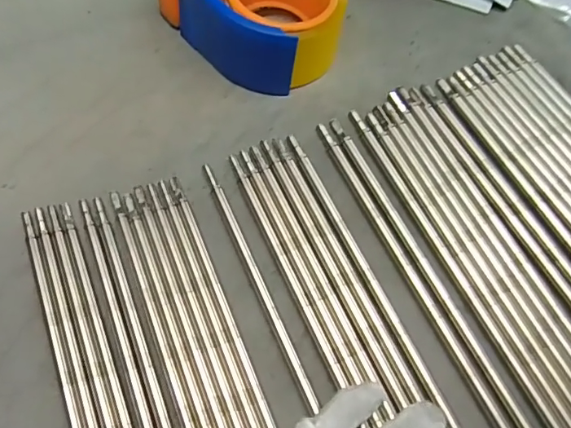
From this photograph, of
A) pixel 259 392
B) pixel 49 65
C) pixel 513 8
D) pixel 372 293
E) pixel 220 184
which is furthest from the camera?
pixel 513 8

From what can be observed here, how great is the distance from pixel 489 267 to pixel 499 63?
0.561 feet

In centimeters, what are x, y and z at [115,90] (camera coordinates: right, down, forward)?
(-12.9, -9.4, 36.4)

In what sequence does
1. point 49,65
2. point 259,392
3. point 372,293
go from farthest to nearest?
point 49,65 → point 372,293 → point 259,392

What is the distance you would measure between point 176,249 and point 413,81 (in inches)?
8.47

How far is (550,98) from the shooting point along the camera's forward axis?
0.374 metres

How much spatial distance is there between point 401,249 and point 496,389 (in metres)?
0.091

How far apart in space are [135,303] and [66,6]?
26.9cm

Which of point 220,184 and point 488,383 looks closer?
point 488,383

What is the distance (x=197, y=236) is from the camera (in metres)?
0.309

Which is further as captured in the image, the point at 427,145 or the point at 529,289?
the point at 427,145

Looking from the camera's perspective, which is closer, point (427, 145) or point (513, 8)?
point (427, 145)

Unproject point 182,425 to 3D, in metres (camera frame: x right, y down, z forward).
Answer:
(-0.054, 0.111, 0.261)

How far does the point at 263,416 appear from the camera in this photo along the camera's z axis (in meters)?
0.264

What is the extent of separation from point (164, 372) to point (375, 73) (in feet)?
0.857

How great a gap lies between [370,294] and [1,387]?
0.215 metres

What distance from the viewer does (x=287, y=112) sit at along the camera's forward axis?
358 mm

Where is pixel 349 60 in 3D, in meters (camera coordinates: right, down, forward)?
(0.050, -0.120, 0.388)

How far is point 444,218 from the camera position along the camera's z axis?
32.2 centimetres

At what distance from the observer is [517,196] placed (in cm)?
33.4

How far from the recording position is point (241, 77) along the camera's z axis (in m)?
0.365

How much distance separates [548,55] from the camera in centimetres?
39.2

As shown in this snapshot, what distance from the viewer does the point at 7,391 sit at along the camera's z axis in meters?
0.266
